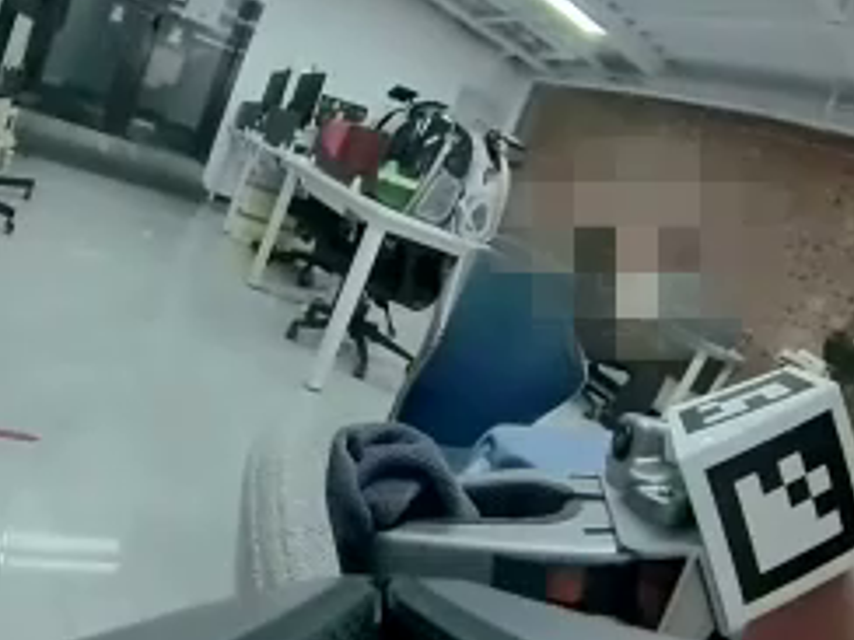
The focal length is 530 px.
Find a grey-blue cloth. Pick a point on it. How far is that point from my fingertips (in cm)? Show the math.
Where the fingertips would meet: pixel (410, 562), depth ≈ 11.0 cm
Grey-blue cloth: pixel (390, 473), depth ≈ 21.5 cm
Ahead = object depth - fingertip depth = 21.5 - 11.0 = 10.5 cm
Right of the fingertips ≈ -0.1 cm
Down from the fingertips ≈ 1.1 cm
Total distance = √(ahead² + right² + down²) = √(10.5² + (-0.1)² + 1.1²) = 10.6 cm
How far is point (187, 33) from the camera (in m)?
4.33
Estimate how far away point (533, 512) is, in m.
0.24
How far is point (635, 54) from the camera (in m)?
4.09
